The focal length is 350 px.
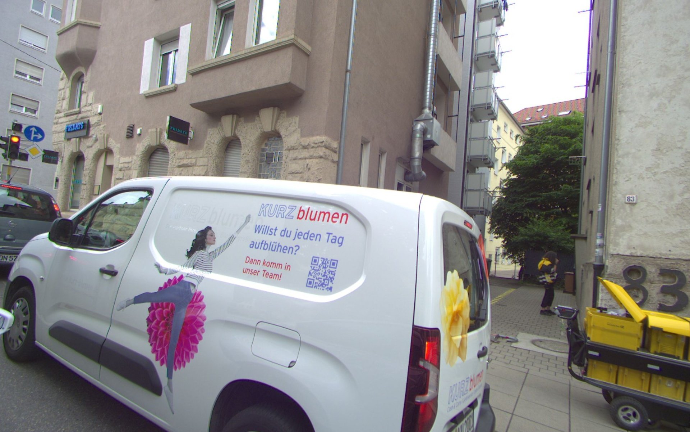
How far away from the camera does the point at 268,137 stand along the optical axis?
885 cm

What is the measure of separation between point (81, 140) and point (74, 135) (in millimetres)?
418

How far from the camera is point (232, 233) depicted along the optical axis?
2.14m

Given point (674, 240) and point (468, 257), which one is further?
point (674, 240)

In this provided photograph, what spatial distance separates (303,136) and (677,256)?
21.8 ft

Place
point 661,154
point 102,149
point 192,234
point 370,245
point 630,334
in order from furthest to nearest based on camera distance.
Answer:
point 102,149 > point 661,154 > point 630,334 > point 192,234 > point 370,245

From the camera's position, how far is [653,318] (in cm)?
422

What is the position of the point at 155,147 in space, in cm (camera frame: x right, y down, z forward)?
(-618, -242, 1147)

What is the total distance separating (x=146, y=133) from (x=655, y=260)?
13.1 meters

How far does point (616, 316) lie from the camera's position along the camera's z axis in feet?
13.3

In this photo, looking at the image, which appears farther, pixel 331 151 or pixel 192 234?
pixel 331 151

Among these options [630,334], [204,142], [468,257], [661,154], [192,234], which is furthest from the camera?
[204,142]

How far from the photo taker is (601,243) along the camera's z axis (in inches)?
255

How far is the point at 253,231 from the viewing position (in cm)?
205

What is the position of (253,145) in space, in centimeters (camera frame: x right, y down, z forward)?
(-231, -193, 883)

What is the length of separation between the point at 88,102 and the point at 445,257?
16.9 metres

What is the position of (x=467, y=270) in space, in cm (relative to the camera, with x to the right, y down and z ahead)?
(67, 24, 197)

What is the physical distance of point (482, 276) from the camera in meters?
2.13

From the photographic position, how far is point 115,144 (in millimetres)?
12596

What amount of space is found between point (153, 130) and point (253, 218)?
10.9 m

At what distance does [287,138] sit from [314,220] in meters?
6.86

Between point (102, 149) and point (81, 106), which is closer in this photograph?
point (102, 149)

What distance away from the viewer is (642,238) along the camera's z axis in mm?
4721
